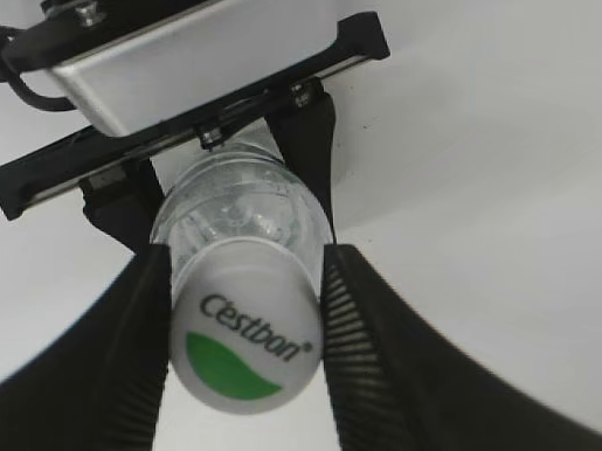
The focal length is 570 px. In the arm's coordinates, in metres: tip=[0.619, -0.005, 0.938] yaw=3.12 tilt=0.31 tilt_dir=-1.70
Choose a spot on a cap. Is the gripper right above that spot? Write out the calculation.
Cap: pixel (246, 340)
Spot straight below the gripper: (248, 287)
Offset right in the image: about -0.001 m
Offset up in the image: about -0.002 m
Image right, in the arm's axes = (cos(yaw), sin(yaw)) = (cos(3.12), sin(3.12)) = (-1.000, 0.022)
Image up, in the arm's axes = (-sin(yaw), cos(yaw)) = (-0.022, -1.000)
Move = offset right * image right + offset up * image up = -0.001 * (-1.000, 0.022) + (-0.002) * (-0.022, -1.000) = (0.001, 0.002) m
Goal = tip + move = (0.619, -0.005) + (0.001, 0.002) = (0.620, -0.003) m
Distance to move = sqrt(0.001^2 + 0.002^2) = 0.002 m
Lined up (within 0.02 m)? 0.002 < 0.02, so yes
